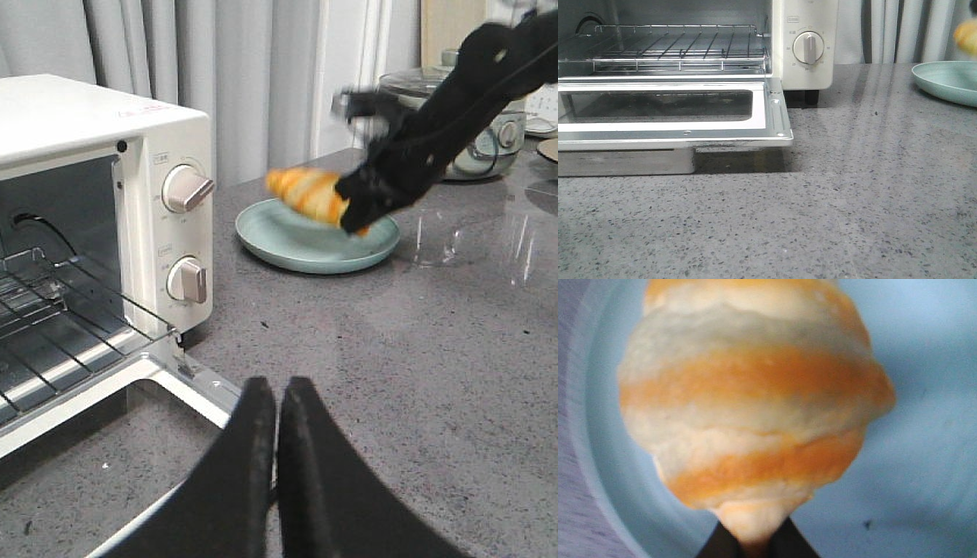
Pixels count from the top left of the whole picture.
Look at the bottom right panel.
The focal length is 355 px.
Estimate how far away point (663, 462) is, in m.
0.10
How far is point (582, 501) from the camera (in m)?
0.20
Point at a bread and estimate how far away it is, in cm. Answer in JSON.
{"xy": [753, 392], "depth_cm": 9.0}
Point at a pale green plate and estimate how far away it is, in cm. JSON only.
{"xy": [927, 486], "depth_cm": 17.8}
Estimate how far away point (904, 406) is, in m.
0.19
